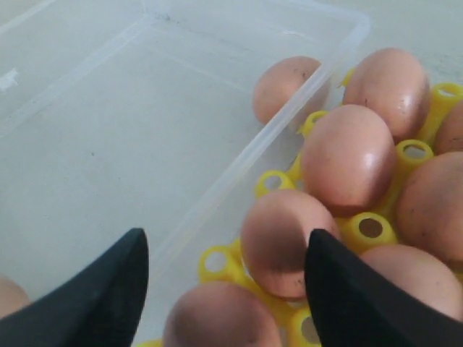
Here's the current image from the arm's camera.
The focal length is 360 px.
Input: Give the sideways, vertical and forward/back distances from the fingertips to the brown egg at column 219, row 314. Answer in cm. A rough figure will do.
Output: 0 centimeters left, 2 centimeters down, 1 centimeter back
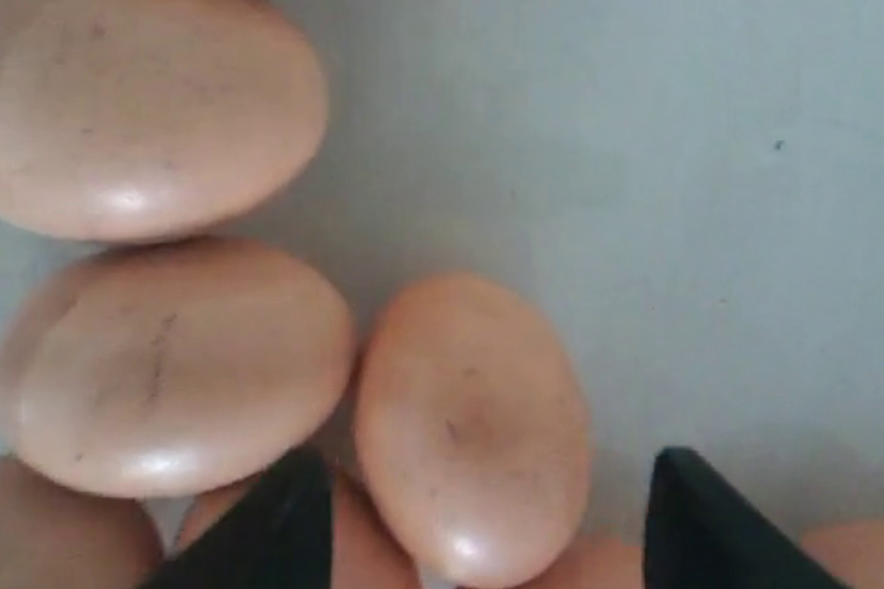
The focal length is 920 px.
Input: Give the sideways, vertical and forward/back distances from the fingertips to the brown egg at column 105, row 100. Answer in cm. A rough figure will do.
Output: 5 centimeters left, 5 centimeters up, 2 centimeters forward
